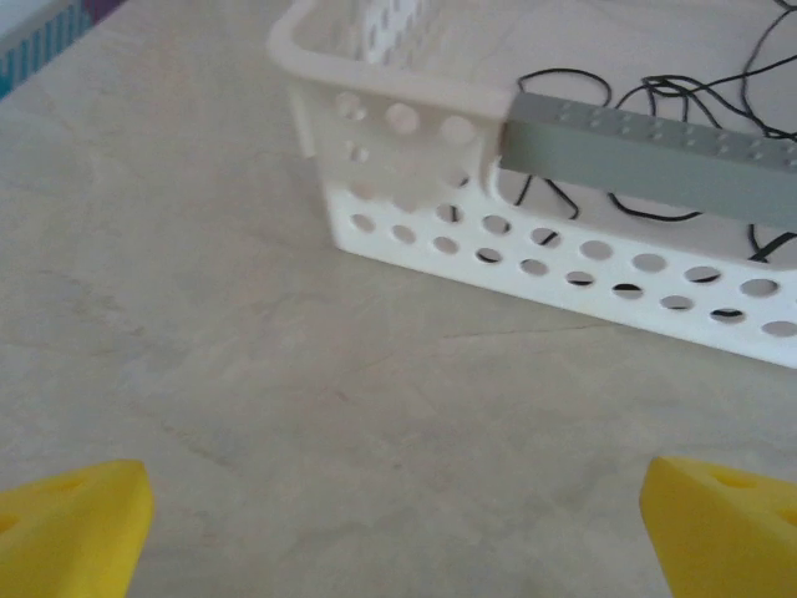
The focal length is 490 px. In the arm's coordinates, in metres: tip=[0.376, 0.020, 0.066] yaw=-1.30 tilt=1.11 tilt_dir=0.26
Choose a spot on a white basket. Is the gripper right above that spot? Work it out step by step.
White basket: at (402, 84)
Where the gripper would land: (390, 541)
Offset right in the picture ≈ 0.001 m
Offset up in the picture ≈ 0.079 m
Picture right, in the arm's axes = (cos(yaw), sin(yaw)) = (cos(-1.30), sin(-1.30)) = (0.267, -0.964)
Picture up, in the arm's axes = (-sin(yaw), cos(yaw)) = (0.964, 0.267)
Move = offset right · picture right + offset up · picture up = 0.001 · (0.267, -0.964) + 0.079 · (0.964, 0.267) = (0.076, 0.020) m
Goal = tip + move = (0.376, 0.020) + (0.076, 0.020) = (0.452, 0.040) m
Distance to move = √(0.076² + 0.020²) = 0.079 m
Lined up (within 0.02 m)? 0.079 ≥ 0.02, so no
